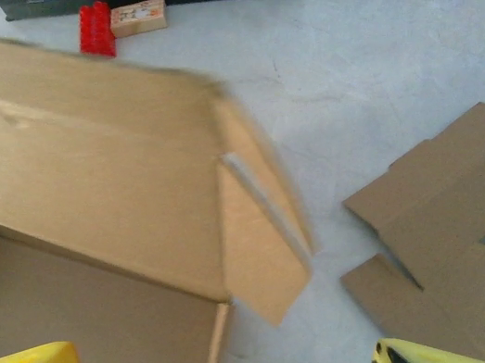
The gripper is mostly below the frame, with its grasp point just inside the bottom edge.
Estimate how much forward motion is left before the fingertips come level with the small wooden block located at column 137, row 15. Measure in millimeters. Just the number.
369

End effector frame, image vertical: up or down toward the red block located at column 95, row 28?
up

Quick one: lateral offset from the jaws to the small wooden block located at column 137, row 15? Measure in millimeters.
left: 88

